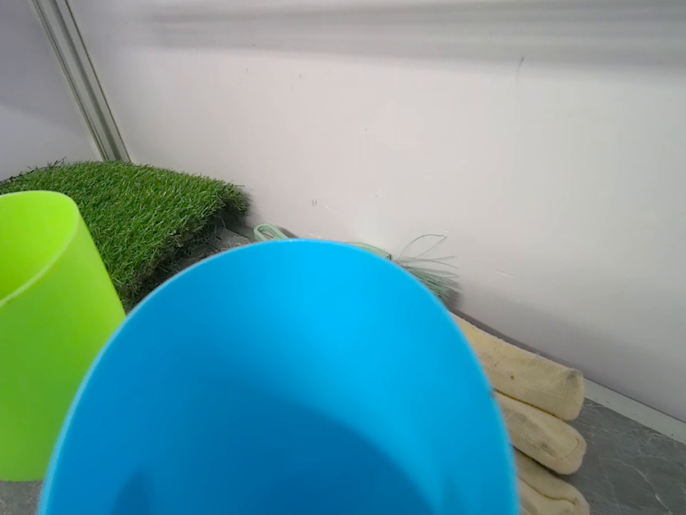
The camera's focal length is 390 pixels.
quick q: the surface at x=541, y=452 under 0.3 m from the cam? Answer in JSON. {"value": true}
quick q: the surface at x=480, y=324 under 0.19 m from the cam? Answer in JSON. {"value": false}
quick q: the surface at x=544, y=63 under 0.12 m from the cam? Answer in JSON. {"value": false}
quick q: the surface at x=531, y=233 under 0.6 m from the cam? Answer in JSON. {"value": true}
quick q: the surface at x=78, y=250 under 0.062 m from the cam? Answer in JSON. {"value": false}
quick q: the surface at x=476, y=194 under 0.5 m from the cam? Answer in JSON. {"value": true}
